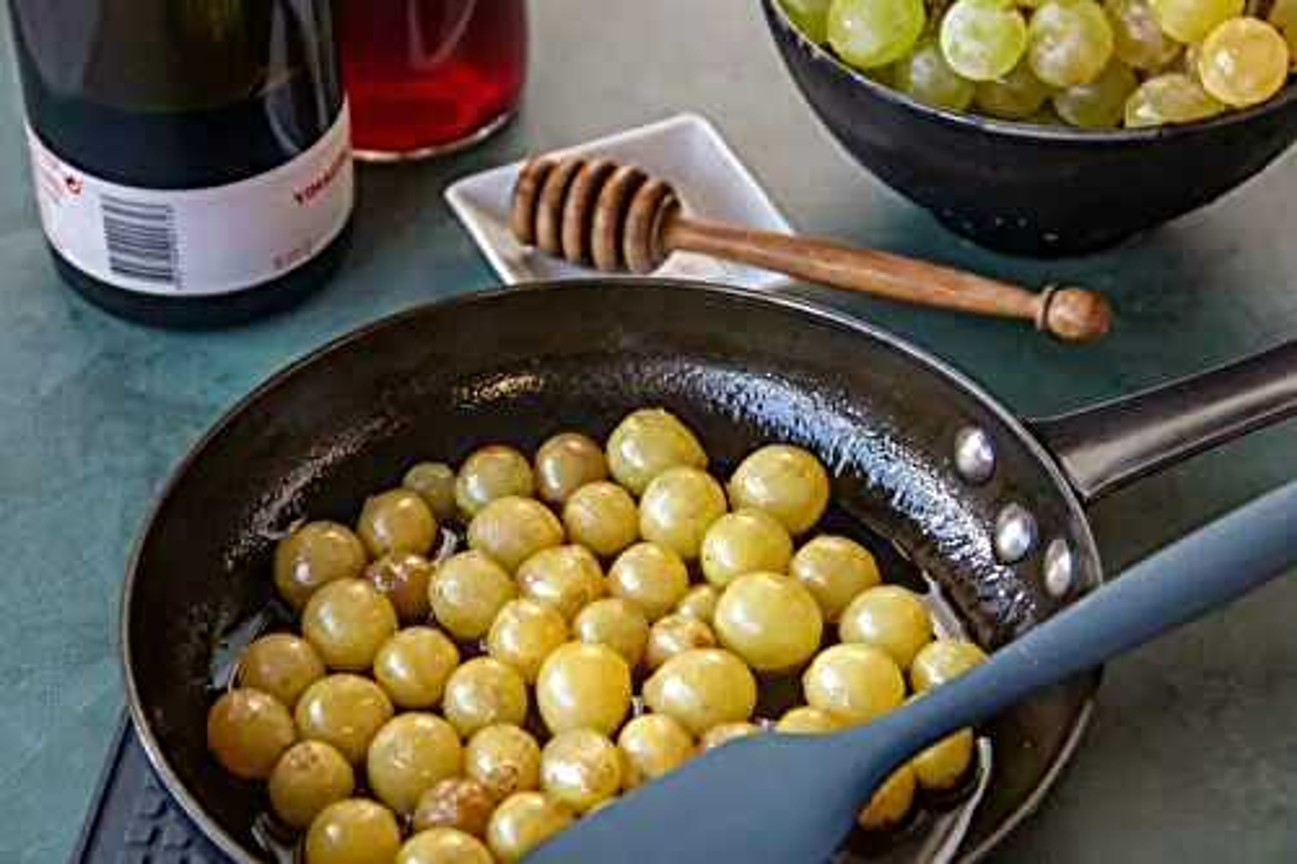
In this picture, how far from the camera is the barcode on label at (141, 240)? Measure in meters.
0.819 m
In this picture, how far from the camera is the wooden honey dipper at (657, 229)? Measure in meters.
0.856 m
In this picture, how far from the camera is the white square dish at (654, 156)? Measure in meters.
0.905 m
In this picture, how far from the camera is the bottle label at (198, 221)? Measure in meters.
0.814 m
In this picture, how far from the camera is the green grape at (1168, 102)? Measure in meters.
0.806 m
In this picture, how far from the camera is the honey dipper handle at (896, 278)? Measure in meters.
0.841 m
